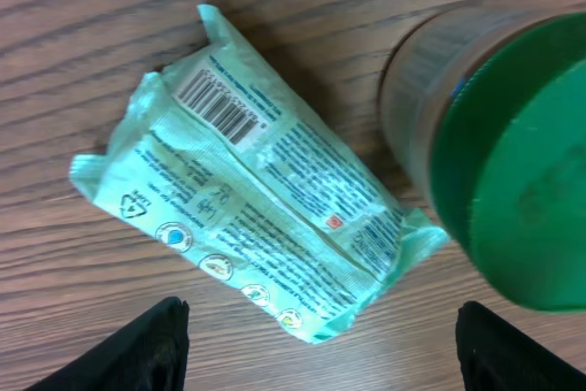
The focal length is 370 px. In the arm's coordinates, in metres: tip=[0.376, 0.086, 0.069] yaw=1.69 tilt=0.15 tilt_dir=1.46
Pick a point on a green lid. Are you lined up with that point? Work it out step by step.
Green lid: at (567, 161)
Going straight down, the gripper lands at: (314, 222)
Error right in the picture ≈ 0.045 m
Error up in the picture ≈ 0.045 m
Picture right, in the arm's axes = (cos(yaw), sin(yaw)) = (cos(1.69), sin(1.69)) = (-0.119, 0.993)
Picture up, in the arm's axes = (-sin(yaw), cos(yaw)) = (-0.993, -0.119)
Move = error right × picture right + error up × picture up = 0.045 × (-0.119, 0.993) + 0.045 × (-0.993, -0.119) = (-0.050, 0.039) m
New position = tip + move = (0.376, 0.086) + (-0.050, 0.039) = (0.326, 0.125) m
Distance to move = √((-0.050)² + 0.039²) = 0.063 m
Lined up (within 0.02 m)? 0.063 ≥ 0.02, so no
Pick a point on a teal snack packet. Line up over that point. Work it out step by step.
Teal snack packet: at (251, 196)
Going straight down, the gripper lands at: (314, 222)
Error right in the picture ≈ -0.021 m
Error up in the picture ≈ 0.011 m
Picture right, in the arm's axes = (cos(yaw), sin(yaw)) = (cos(1.69), sin(1.69)) = (-0.119, 0.993)
Picture up, in the arm's axes = (-sin(yaw), cos(yaw)) = (-0.993, -0.119)
Move = error right × picture right + error up × picture up = -0.021 × (-0.119, 0.993) + 0.011 × (-0.993, -0.119) = (-0.008, -0.022) m
New position = tip + move = (0.376, 0.086) + (-0.008, -0.022) = (0.368, 0.064) m
Distance to move = √((-0.008)² + (-0.022)²) = 0.023 m
Lined up before the move (within 0.02 m)? 0.023 ≥ 0.02, so no
